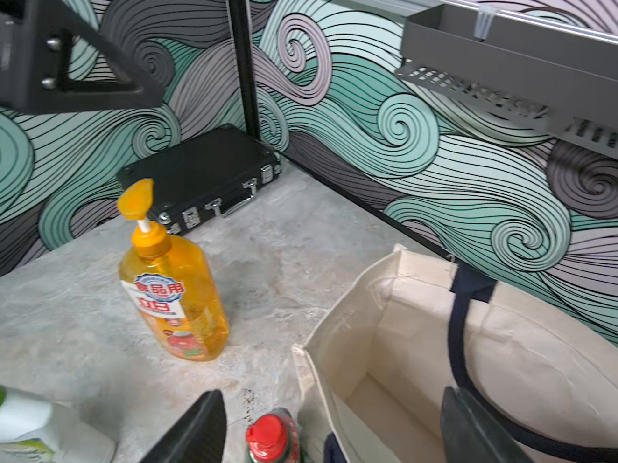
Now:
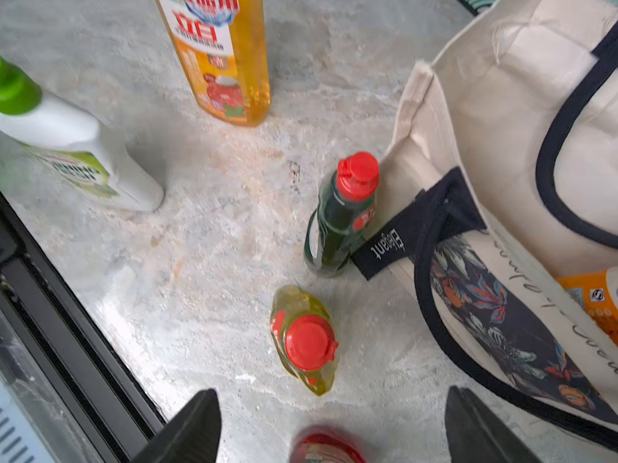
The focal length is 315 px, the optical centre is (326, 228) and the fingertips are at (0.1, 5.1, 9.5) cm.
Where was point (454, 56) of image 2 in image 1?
[344, 311]
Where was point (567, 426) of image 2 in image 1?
out of view
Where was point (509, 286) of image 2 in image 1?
out of view
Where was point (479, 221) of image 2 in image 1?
out of view
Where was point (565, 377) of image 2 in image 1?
out of view
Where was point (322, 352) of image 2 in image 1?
out of view
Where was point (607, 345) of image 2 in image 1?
out of view
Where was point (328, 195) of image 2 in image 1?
[247, 457]
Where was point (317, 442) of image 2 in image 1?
out of view
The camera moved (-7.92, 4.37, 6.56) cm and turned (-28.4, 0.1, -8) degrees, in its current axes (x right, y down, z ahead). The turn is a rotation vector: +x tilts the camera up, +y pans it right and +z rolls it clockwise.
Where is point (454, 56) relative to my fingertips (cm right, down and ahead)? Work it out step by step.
Same point in image 1: (344, 311)
Lens distortion: small
Corrected for the turn = (344, 311) rotated by (28.4, -0.1, 8) degrees = (343, 154)
Disparity in x = 343 - 454 = -111 px
Pixels from centre = 343 - 326 = 17 px
Depth = (focal length · move right - pixels from centre · move ahead) / disparity = (315 · (-7.92) - 17 · 6.56) / (-111) = (-2494.8 - 111.52) / (-111) = -2606.32 / (-111) = 23.5 cm
Right of the camera ≈ 9.4 cm
Down from the camera ≈ -12.1 cm
Offset = (right, down, depth) - fingertips = (9.4, -12.1, 23.5) - (0.1, 5.1, 9.5) = (9.3, -17.2, 14.0) cm
If I closed now, would that point be between the fingertips? no
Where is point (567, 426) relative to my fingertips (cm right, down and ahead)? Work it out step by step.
Same point in image 1: out of view, so can't triangulate
Estimated depth ≈ 22.4 cm
Right of the camera ≈ 17.1 cm
Down from the camera ≈ 13.2 cm
Offset = (right, down, depth) - fingertips = (17.1, 13.2, 22.4) - (0.1, 5.1, 9.5) = (17.0, 8.1, 12.9) cm
If I closed now, would that point be between the fingertips? no
